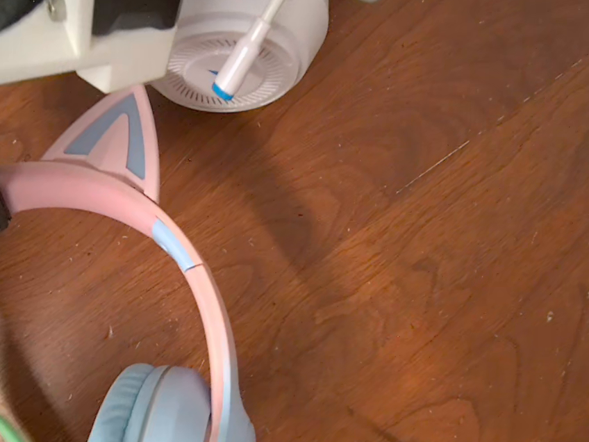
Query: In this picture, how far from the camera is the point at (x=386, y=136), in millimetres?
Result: 296 mm
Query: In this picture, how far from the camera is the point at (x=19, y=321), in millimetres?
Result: 241 mm
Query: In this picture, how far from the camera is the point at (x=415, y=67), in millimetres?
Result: 306 mm
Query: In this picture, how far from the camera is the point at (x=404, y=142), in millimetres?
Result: 297 mm
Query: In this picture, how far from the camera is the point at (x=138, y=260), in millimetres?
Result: 259 mm
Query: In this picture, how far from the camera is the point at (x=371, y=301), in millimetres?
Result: 278 mm
